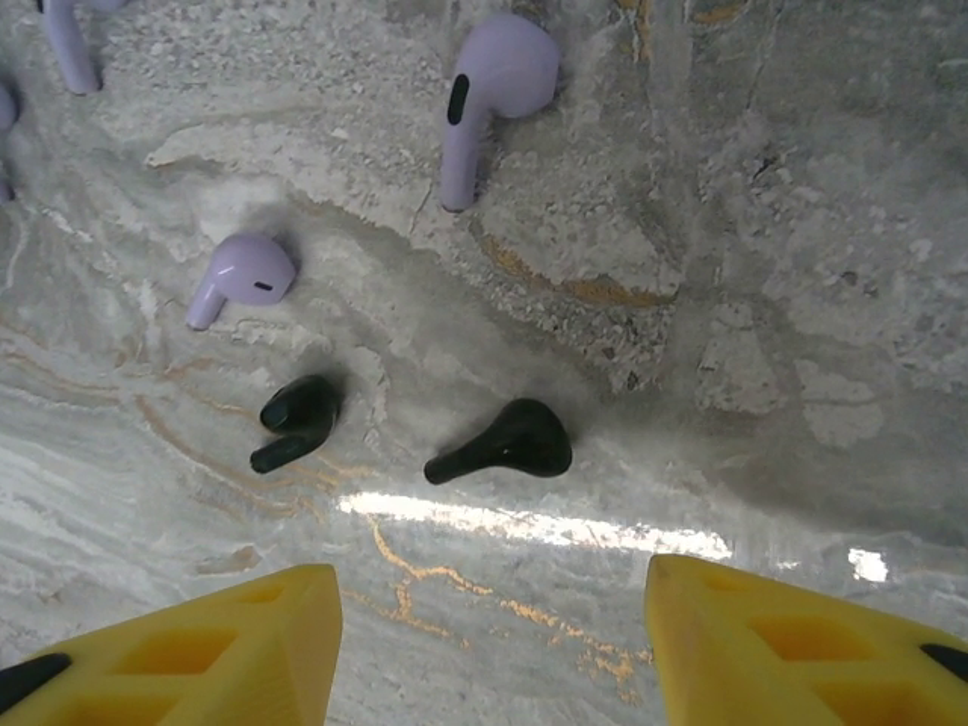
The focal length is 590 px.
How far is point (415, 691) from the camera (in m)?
0.147
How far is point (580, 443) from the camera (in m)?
0.116
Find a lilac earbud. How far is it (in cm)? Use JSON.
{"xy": [250, 271], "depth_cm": 12.1}
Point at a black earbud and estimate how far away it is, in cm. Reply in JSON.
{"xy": [300, 412], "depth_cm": 12.2}
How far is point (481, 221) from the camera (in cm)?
11.2
